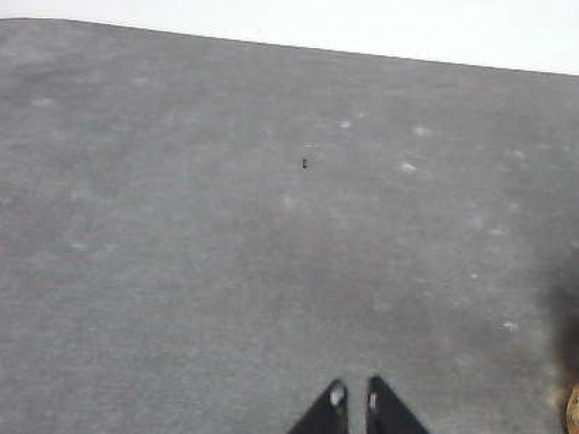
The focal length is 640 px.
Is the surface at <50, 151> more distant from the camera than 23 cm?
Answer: yes
